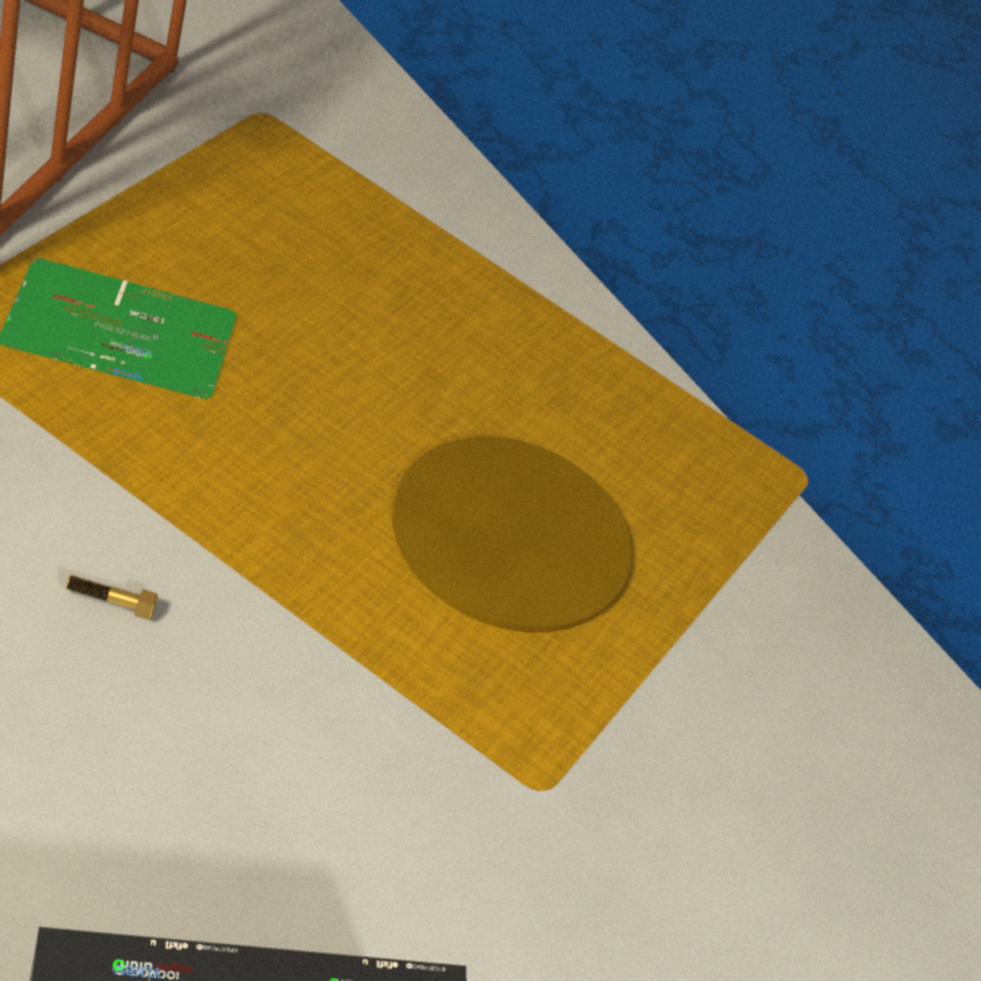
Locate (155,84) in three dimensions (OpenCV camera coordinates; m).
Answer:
(-0.154, -0.186, 0.844)

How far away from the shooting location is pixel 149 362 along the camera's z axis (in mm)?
734

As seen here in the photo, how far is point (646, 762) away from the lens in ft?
2.197

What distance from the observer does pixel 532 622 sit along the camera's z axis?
0.693 m

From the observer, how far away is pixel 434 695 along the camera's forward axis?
664 mm

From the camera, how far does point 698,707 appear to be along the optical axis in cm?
69.3

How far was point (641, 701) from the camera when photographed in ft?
2.256

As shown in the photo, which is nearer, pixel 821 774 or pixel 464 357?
pixel 821 774

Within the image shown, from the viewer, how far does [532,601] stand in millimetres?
700

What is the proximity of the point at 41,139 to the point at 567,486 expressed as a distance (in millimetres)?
281

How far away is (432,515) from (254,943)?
197mm

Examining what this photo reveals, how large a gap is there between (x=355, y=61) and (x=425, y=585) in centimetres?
32.9

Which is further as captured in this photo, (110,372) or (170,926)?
(110,372)

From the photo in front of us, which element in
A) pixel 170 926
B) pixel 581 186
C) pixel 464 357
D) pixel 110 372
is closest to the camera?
pixel 170 926

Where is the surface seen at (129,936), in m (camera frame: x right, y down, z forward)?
(-0.097, 0.120, 0.494)

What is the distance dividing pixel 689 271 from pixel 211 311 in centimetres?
142.7

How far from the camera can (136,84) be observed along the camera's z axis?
834 mm
